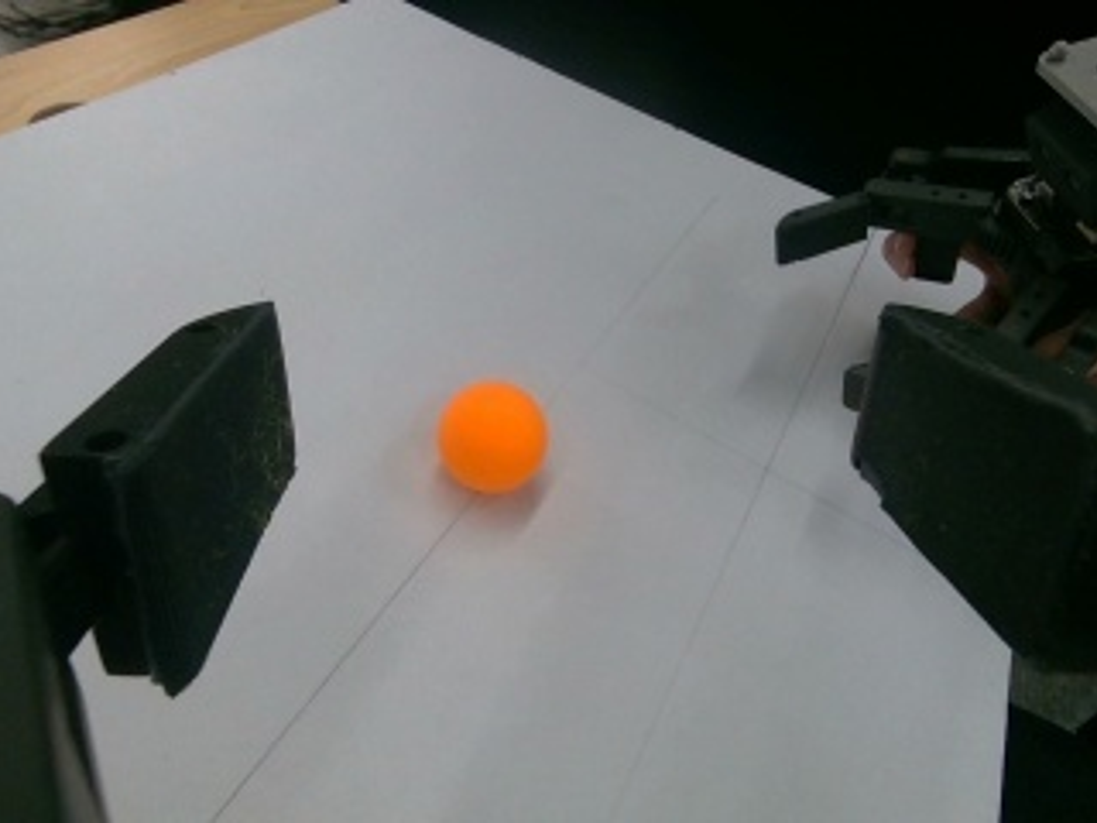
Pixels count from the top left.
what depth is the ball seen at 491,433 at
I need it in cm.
25.5
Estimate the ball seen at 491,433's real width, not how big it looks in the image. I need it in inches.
1.6
